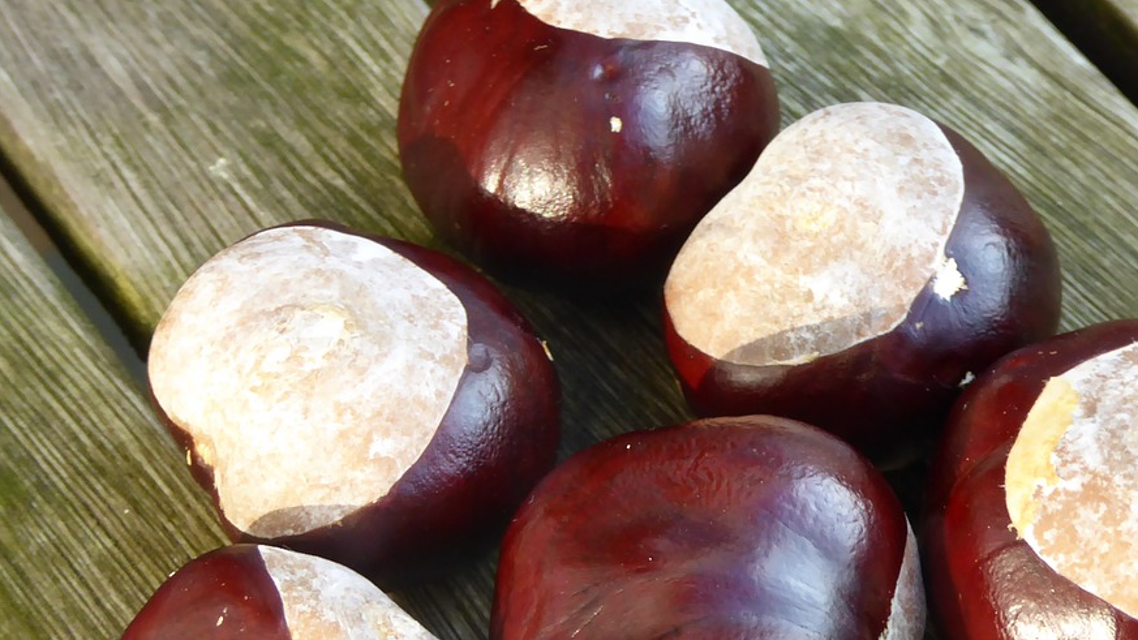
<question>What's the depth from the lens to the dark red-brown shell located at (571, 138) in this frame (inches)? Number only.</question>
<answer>7.2</answer>
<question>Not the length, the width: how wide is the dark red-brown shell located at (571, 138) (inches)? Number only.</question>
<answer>1.2</answer>
